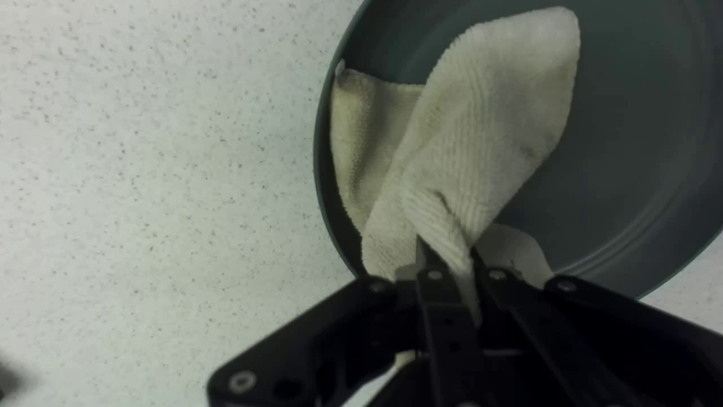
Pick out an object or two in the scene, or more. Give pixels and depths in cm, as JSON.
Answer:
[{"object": "bunched cream fabric towel", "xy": [480, 129], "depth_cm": 15.4}]

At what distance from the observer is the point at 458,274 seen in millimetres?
137

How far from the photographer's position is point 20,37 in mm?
206

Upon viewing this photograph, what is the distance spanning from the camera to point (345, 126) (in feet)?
0.688

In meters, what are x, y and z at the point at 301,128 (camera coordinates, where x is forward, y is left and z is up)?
(0.237, 0.035, 0.044)

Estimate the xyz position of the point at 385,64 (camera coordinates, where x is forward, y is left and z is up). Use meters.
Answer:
(0.215, -0.012, 0.073)

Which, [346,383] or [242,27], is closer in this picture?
[346,383]

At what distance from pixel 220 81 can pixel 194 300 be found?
0.150m

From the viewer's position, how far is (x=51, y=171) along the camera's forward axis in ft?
0.776

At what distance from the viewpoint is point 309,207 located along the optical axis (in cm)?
25.9

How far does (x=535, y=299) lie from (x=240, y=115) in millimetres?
183

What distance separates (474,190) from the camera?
0.150m

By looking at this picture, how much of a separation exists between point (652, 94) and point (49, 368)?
17.23 inches

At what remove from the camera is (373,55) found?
0.208 metres

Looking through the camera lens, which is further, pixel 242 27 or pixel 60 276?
pixel 60 276

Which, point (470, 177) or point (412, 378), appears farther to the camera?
point (470, 177)

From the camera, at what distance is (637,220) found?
0.277 metres

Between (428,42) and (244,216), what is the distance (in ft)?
0.486
